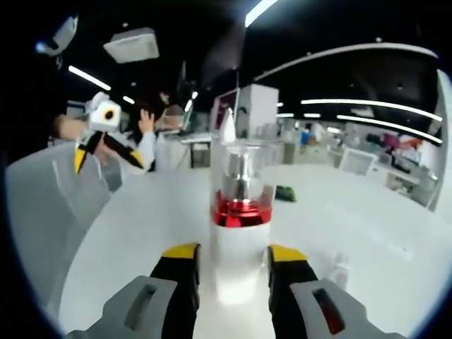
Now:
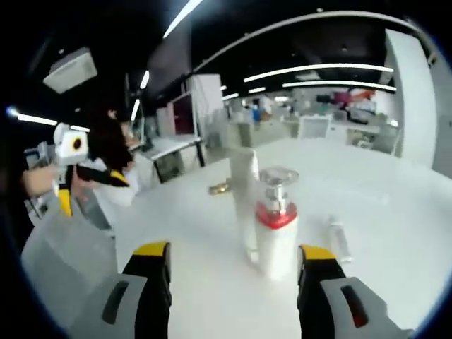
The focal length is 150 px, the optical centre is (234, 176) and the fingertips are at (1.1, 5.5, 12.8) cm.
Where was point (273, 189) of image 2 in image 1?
[238, 159]
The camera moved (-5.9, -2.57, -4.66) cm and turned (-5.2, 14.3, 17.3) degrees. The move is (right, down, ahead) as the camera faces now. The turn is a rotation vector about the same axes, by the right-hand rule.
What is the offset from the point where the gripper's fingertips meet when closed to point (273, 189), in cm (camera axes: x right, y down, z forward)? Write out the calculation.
Match in image 1: (238, 159)
Lens distortion: small
Without the rotation = (238, 159) rotated by (5.2, -14.3, -17.3) degrees = (193, 150)
Disparity in x = 193 − 273 = -80 px
Pixels from centre = 193 − 234 = -41 px
Depth = (focal length × move right − pixels from centre × move ahead) / disparity = (150 × (-5.9) − (-41) × (-4.66)) / (-80) = (-885 − 191.06) / (-80) = -1076.06 / (-80) = 13.5 cm
Right of the camera = (x − centre x) × depth / focal length = (273 − 234) × 13.5 / 150 = 3.5 cm
Down from the camera = (y − centre y) × depth / focal length = (189 − 176) × 13.5 / 150 = 1.2 cm
Offset = (right, down, depth) − fingertips = (3.5, 1.2, 13.5) − (1.1, 5.5, 12.8) = (2.4, -4.3, 0.7) cm
Is that point where the fingertips would close? no
